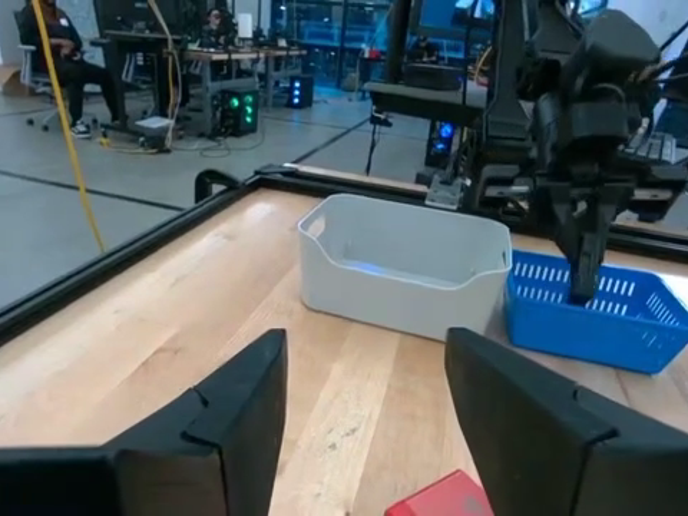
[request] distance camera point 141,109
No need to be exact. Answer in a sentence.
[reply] The depth of point 141,109 is 428 centimeters.
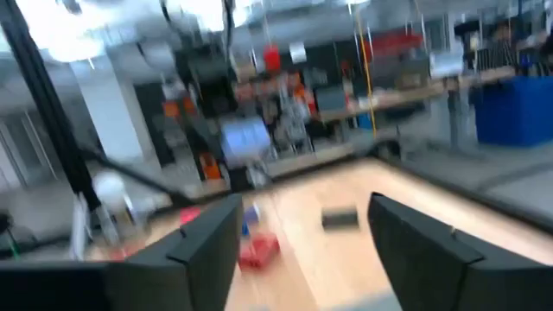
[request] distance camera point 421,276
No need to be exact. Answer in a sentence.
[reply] The depth of point 421,276 is 7 centimeters.
